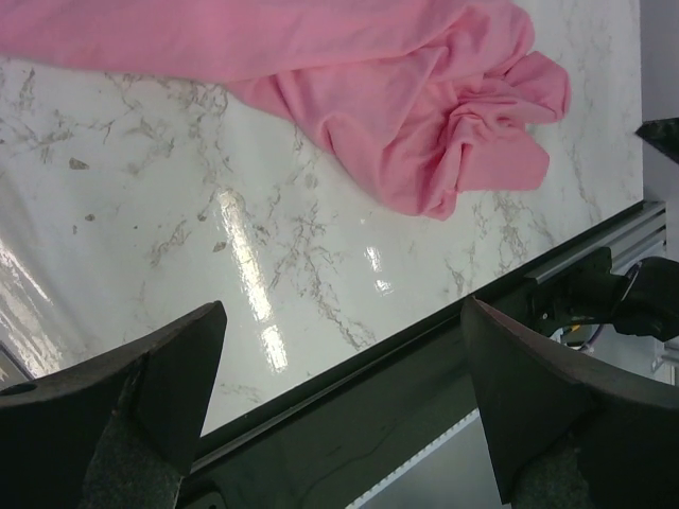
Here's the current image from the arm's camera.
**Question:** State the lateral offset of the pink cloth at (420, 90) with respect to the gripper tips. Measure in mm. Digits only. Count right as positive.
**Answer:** +71

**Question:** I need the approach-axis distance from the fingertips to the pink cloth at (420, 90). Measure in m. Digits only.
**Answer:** 0.278

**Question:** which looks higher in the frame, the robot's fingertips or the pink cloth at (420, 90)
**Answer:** the pink cloth at (420, 90)

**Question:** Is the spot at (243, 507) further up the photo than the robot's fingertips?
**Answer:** no

